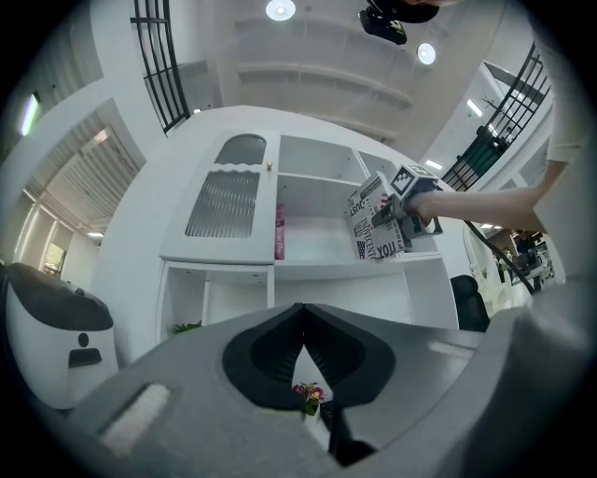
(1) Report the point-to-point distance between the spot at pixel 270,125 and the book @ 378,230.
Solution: Around 1516 mm, point to point.
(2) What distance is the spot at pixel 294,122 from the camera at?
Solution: Around 1350 mm.
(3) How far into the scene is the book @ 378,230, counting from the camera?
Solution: Maybe 380 mm.
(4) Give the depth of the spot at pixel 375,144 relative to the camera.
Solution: It's about 1383 mm away.
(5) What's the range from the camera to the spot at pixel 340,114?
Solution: 3008 mm from the camera.
